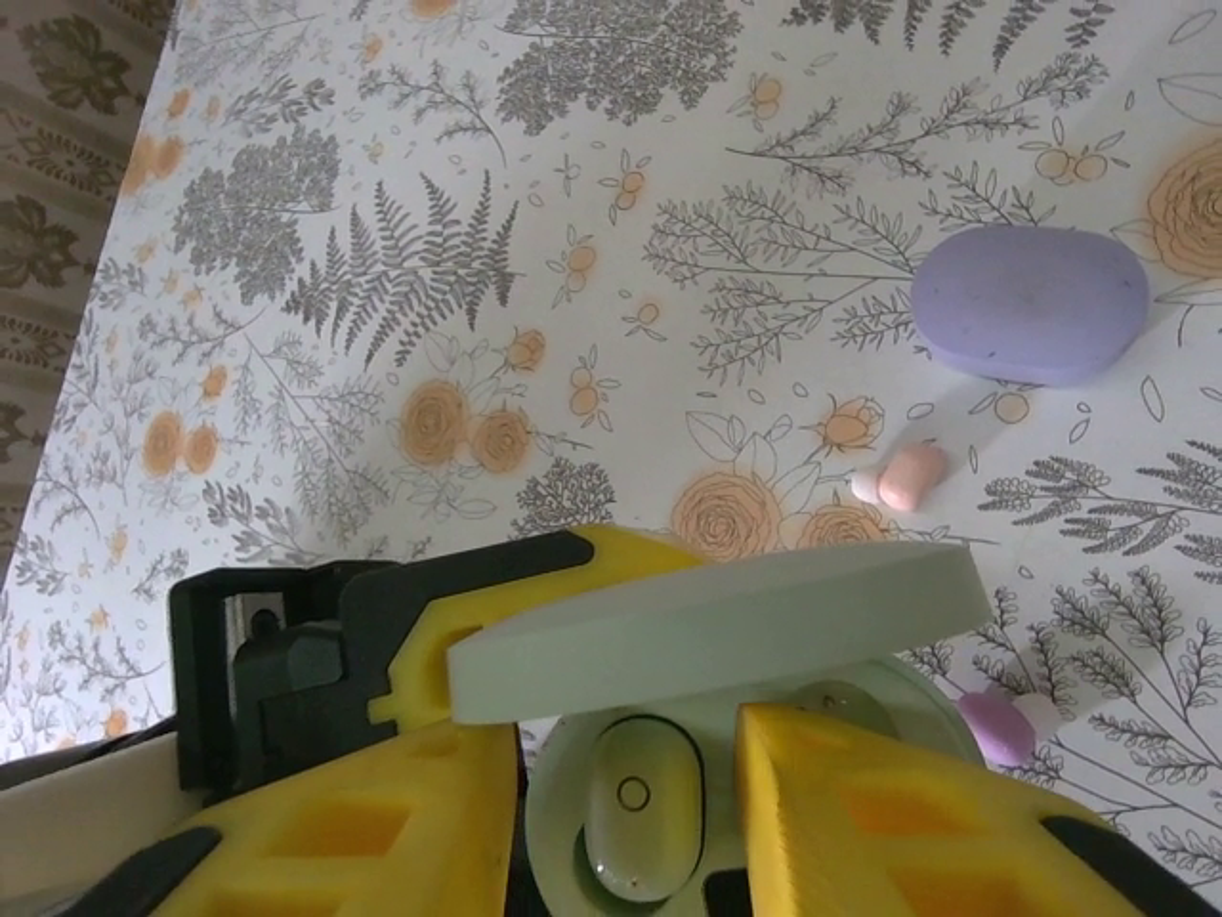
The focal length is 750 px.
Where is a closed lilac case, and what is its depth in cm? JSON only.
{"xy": [1032, 302], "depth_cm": 20.0}
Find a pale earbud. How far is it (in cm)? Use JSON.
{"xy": [642, 810], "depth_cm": 9.2}
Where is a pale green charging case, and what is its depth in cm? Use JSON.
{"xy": [867, 679], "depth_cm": 9.4}
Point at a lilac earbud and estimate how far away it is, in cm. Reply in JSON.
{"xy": [1003, 726], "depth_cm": 19.8}
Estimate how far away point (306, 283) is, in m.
0.400
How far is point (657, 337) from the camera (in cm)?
28.7
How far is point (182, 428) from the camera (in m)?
0.436
